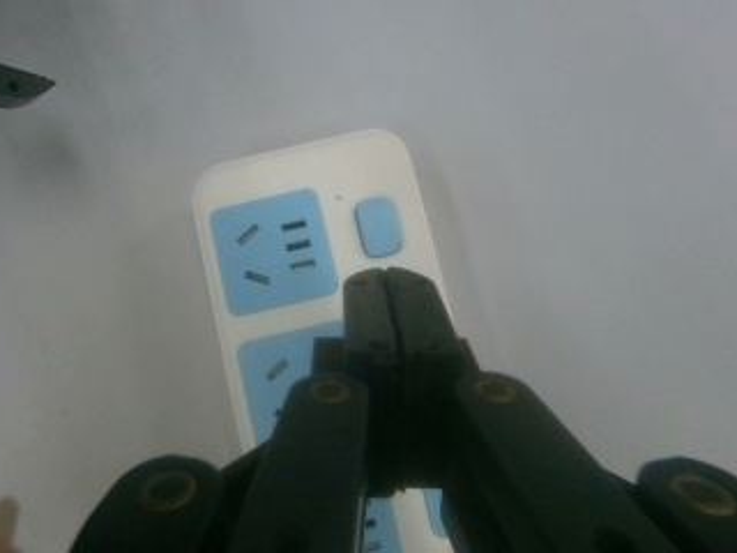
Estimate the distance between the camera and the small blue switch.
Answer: Approx. 6 inches.
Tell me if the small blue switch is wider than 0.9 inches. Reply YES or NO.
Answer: NO.
